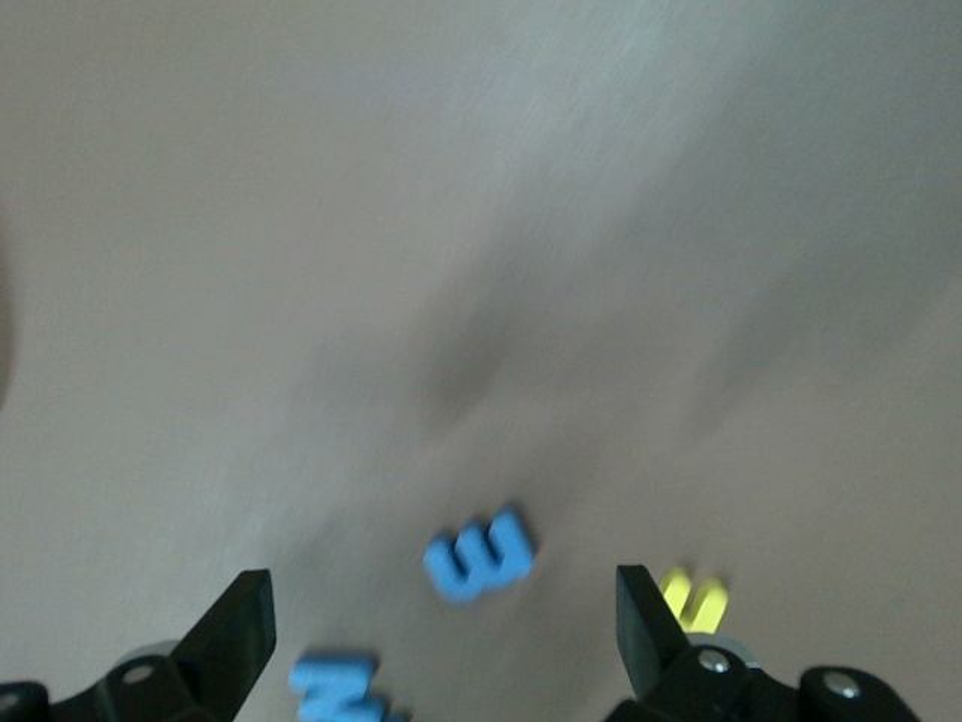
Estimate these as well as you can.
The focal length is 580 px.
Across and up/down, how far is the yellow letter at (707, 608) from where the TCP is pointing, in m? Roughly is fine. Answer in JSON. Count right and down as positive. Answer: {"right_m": 0.09, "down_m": 0.04}
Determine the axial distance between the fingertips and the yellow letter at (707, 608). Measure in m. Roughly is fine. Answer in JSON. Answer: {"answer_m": 0.04}
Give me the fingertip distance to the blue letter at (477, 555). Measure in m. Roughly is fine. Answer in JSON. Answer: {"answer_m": 0.05}
